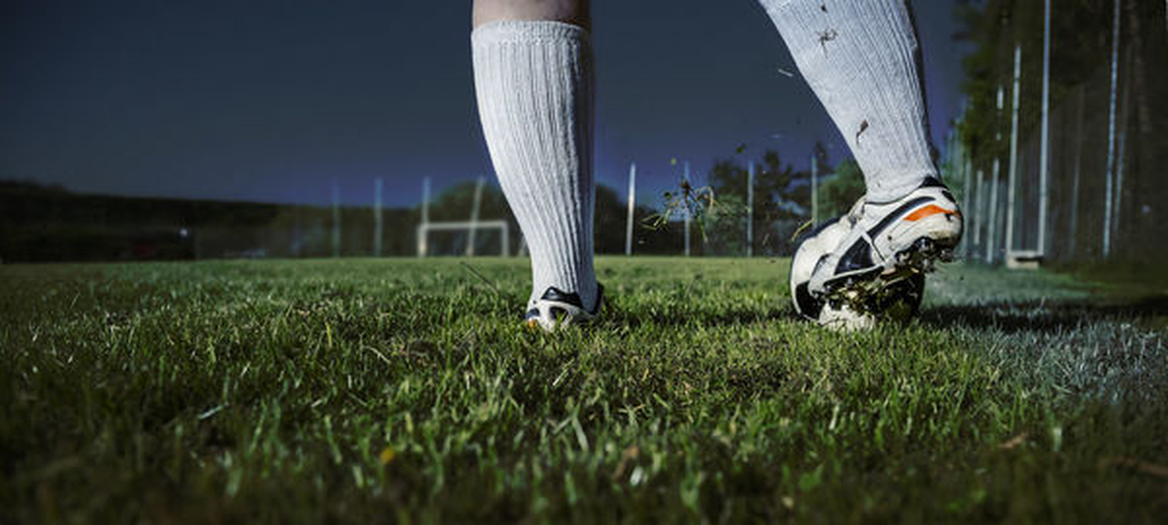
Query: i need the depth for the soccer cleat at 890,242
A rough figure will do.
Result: Somewhere near 90 centimetres.
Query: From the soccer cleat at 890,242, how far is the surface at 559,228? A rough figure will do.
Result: Straight line: 41 centimetres.
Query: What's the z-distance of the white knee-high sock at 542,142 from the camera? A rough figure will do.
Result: Close to 93 centimetres.
